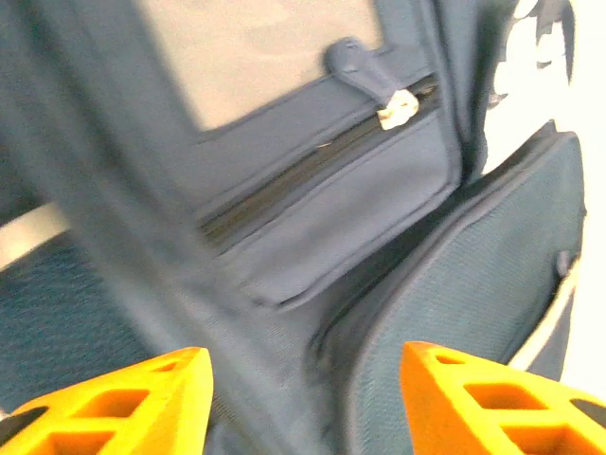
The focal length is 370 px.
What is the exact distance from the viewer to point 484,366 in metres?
0.075

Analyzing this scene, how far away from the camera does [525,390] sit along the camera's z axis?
6.6 centimetres

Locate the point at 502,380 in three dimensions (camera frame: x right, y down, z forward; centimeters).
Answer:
(3.9, 3.0, 7.1)

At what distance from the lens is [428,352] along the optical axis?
8.2cm

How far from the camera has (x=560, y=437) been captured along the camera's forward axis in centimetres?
5.8

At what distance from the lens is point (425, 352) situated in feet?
0.268

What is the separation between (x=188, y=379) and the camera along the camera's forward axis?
3.03 inches

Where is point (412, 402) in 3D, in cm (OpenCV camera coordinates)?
(2.6, 4.0, 8.4)

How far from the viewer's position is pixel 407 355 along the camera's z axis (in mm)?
87

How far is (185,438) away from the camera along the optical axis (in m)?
0.074

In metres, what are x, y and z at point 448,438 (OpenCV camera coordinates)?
(0.026, 0.037, 0.064)

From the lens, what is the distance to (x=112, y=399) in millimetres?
72
